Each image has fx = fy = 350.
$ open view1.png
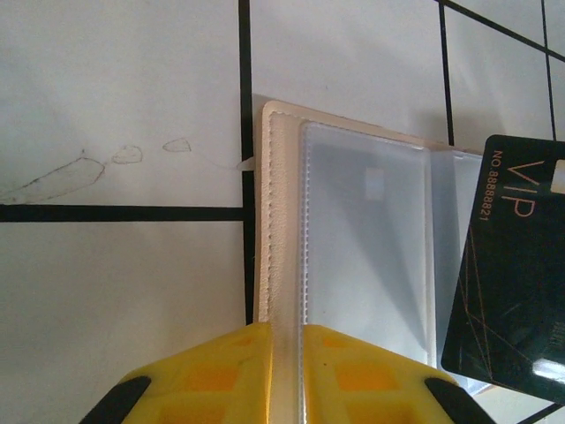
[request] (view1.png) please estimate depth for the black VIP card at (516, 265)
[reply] 0.118 m.
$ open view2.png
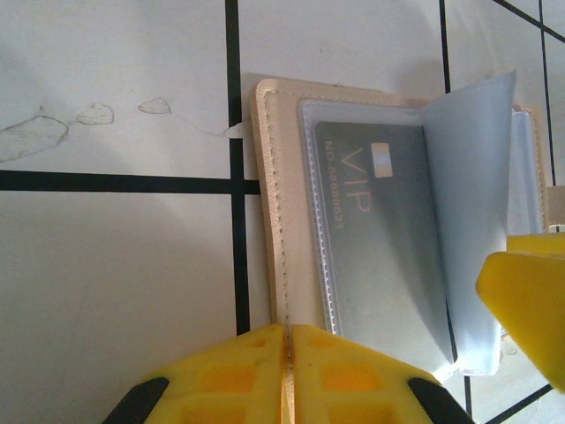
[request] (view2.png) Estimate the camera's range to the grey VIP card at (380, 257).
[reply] 0.108 m.
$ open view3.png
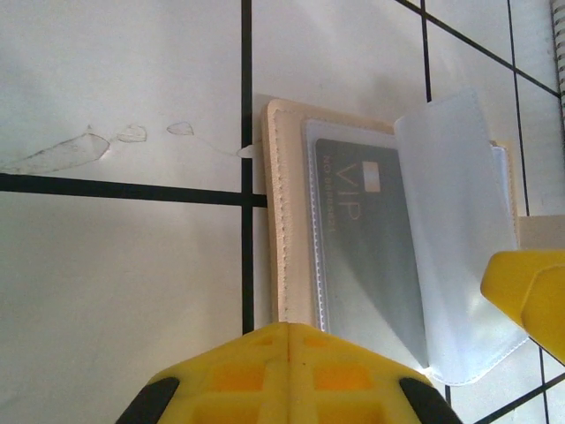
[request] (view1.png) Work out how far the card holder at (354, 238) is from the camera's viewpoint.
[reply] 0.117 m.
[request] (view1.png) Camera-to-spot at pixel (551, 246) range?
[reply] 0.113 m.
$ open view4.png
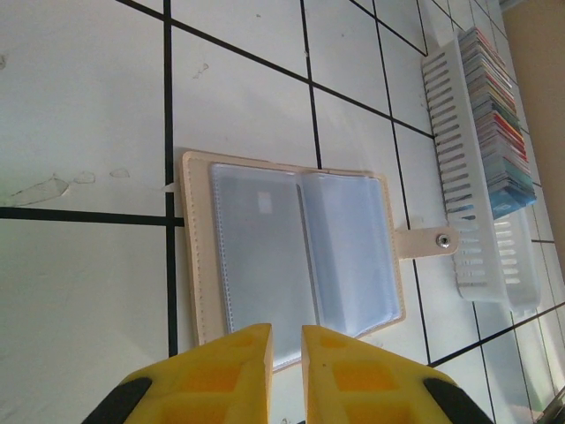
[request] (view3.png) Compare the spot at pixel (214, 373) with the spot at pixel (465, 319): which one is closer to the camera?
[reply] The spot at pixel (214, 373).
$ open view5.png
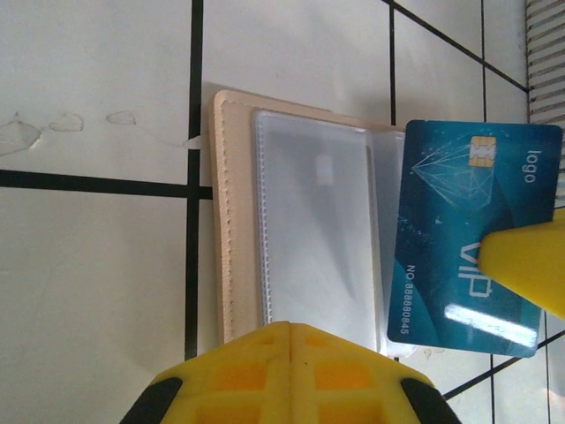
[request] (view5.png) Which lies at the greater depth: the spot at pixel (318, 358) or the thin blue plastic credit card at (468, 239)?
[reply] The thin blue plastic credit card at (468, 239).
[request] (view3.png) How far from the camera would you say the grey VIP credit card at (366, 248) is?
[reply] 0.122 m.
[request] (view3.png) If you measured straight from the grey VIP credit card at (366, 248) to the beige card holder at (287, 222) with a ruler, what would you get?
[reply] 0.034 m.
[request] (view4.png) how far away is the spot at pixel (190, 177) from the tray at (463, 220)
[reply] 0.263 m.
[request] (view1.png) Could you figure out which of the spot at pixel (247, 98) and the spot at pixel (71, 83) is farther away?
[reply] The spot at pixel (247, 98).
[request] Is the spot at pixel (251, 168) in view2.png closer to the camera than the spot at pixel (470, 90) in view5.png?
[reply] Yes.
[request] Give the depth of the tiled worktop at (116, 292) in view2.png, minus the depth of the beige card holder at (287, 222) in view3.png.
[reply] -0.031 m.
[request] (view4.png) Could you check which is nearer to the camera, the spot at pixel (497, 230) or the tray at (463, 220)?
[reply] The tray at (463, 220).
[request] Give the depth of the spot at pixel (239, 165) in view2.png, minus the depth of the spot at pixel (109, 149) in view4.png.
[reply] -0.045 m.
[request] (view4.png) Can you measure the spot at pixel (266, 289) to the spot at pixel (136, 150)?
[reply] 0.084 m.
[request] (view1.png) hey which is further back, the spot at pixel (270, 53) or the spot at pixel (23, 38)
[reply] The spot at pixel (270, 53).
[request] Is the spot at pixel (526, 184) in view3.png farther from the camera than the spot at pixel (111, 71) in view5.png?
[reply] Yes.
